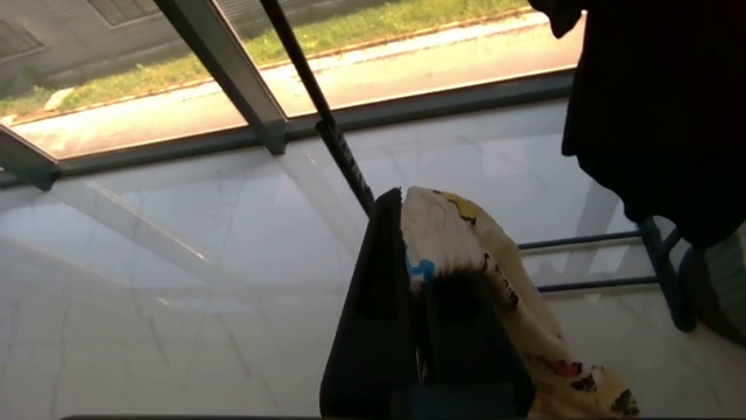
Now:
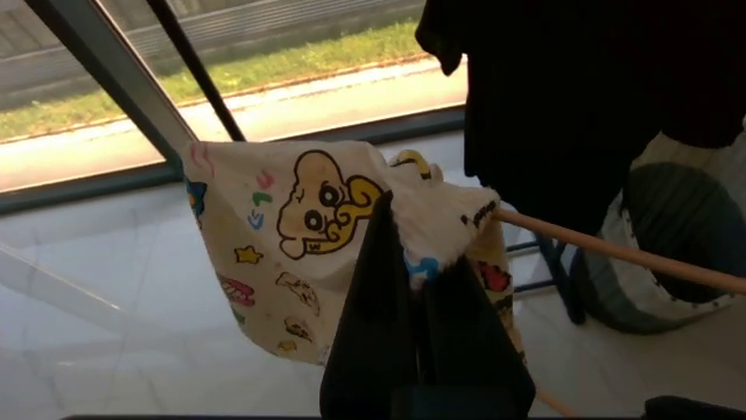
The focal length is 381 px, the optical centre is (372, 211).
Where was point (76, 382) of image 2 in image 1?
[171, 323]
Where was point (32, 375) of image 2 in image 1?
[137, 312]
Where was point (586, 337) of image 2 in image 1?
[693, 345]
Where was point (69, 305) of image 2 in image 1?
[165, 254]
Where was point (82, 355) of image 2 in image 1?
[175, 300]
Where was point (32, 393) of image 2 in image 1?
[138, 328]
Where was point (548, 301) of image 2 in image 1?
[648, 300]
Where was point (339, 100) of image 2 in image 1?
[422, 64]
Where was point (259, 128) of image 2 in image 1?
[333, 94]
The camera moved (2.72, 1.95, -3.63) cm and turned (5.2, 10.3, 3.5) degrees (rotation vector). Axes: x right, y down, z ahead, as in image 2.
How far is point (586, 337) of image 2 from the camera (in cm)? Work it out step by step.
Match in image 1: (693, 345)
Lens distortion: small
With the camera's turn undone = (693, 345) rotated by (-5.2, -10.3, -3.5) degrees = (606, 350)
Disparity in x = 606 − 586 = 20 px
Pixels from centre = 606 − 372 = 234 px
Depth = (focal length × move right − pixels from centre × move ahead) ÷ disparity = (381 × 2.72 − 234 × (-3.63)) ÷ 20 = (1036.32 − (-849.42)) ÷ 20 = 1885.74 ÷ 20 = 94.3 cm
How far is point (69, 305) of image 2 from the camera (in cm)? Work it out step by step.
Match in image 1: (165, 254)
Lens distortion: small
With the camera's turn undone = (165, 254) rotated by (-5.2, -10.3, -3.5) degrees = (65, 314)
Disparity in y = 314 − 305 = 9 px, too small to triangulate
Depth ≈ 118.8 cm
